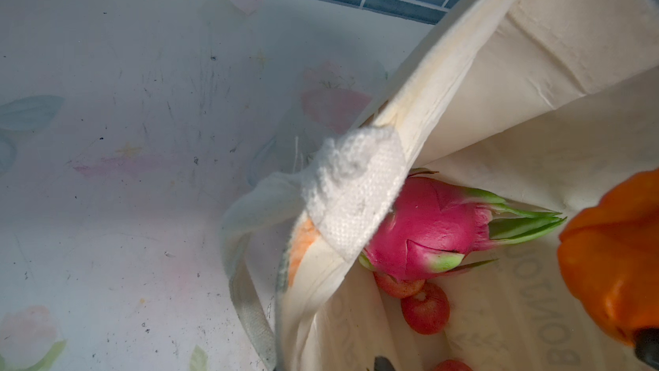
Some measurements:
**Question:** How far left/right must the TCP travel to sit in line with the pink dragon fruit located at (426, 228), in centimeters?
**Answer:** About 6.3 centimeters to the right, I think.

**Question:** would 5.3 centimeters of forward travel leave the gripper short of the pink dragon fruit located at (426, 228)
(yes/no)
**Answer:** Yes

